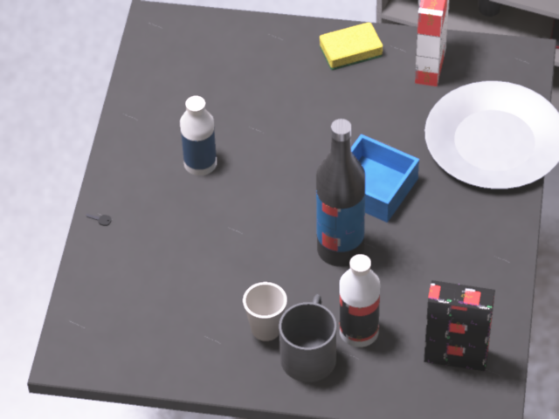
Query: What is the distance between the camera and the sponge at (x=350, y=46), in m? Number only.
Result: 3.38
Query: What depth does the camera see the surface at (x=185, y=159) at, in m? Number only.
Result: 3.23
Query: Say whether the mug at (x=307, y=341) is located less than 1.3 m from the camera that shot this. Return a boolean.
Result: false
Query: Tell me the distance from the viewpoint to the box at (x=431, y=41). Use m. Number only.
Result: 3.27
